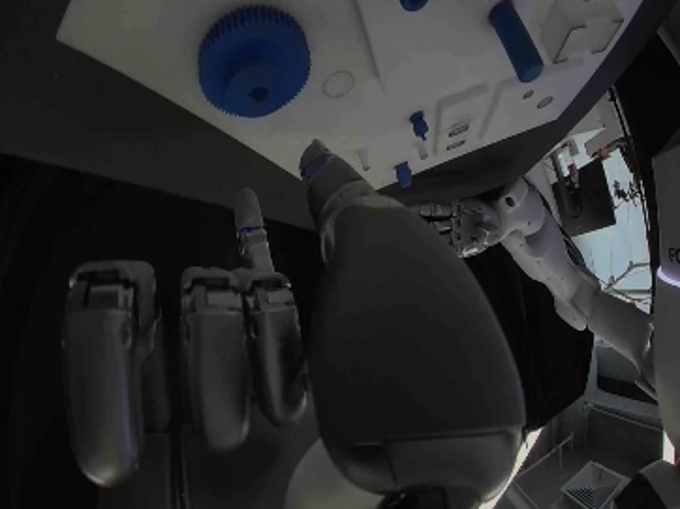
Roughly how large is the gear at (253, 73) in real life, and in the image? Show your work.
True size ~ 5.0 cm
Edges: (253, 6), (253, 117)
Apparent size = 117 - 6 = 111 px
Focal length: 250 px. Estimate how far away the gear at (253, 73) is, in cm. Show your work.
Depth = focal length * true size / apparent size = 250 * 5.0 / 111 = 11.3 cm
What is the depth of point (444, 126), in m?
0.229
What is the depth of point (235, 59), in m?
0.104
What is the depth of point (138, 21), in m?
0.083
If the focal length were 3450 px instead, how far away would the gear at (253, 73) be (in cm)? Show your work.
Depth = focal length * true size / apparent size = 3450 * 5.0 / 111 = 155.4 cm
